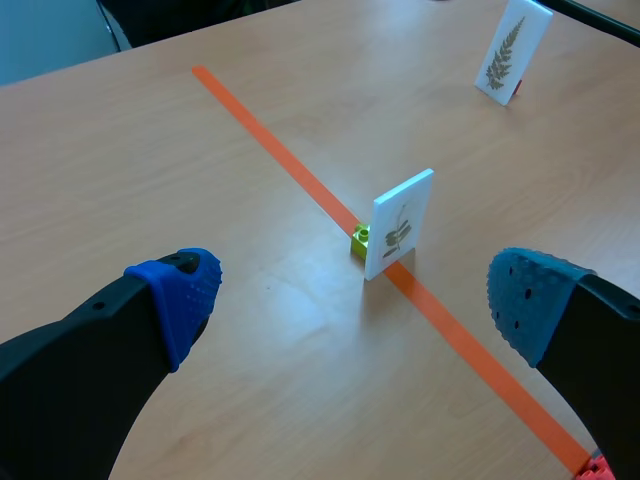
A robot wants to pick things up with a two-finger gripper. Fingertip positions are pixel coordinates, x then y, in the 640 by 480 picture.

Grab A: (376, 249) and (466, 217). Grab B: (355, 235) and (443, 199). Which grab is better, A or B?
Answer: B

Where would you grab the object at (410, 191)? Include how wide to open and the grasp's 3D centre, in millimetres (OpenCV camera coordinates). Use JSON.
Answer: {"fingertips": [[356, 235], [437, 193]], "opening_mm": 83, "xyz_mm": [60, -28, 312]}

